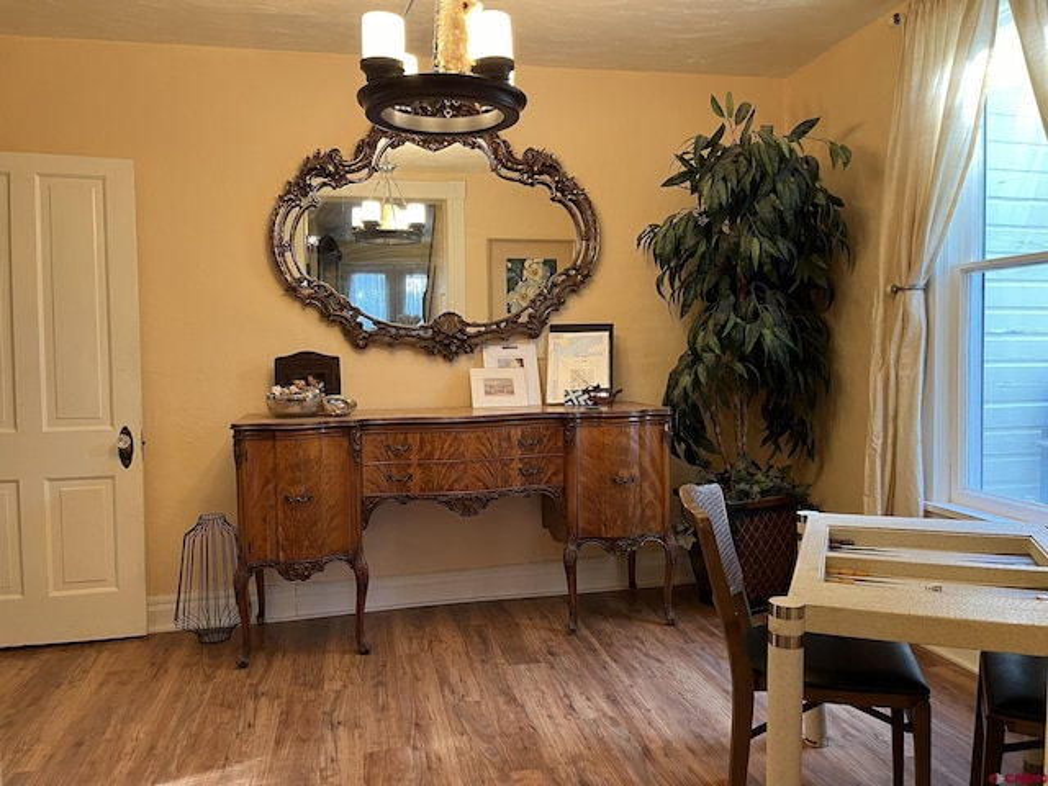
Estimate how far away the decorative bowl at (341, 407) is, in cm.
336.8
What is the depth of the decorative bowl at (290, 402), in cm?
332.8
